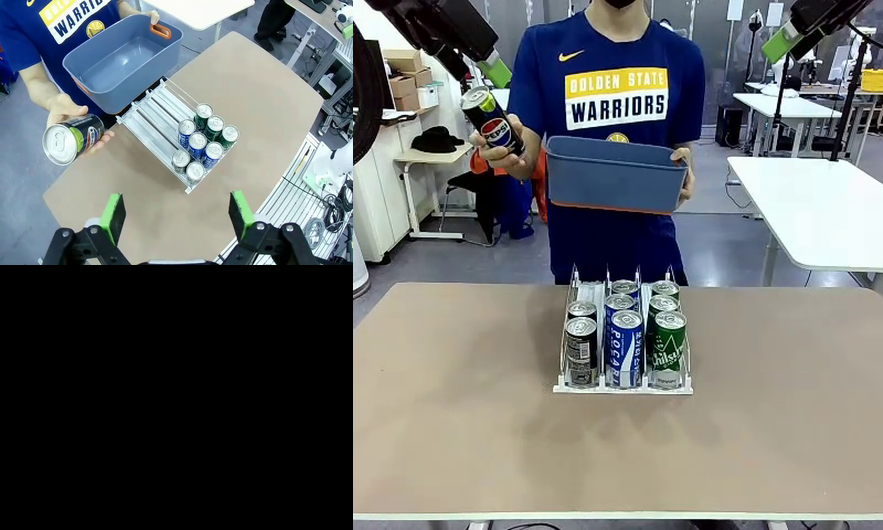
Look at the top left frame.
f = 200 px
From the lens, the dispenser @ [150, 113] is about 742 mm away.
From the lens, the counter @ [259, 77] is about 812 mm away.
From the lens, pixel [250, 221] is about 104 mm away.
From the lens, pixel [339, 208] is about 701 mm away.
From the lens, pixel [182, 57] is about 2054 mm away.
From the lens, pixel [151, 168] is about 674 mm away.
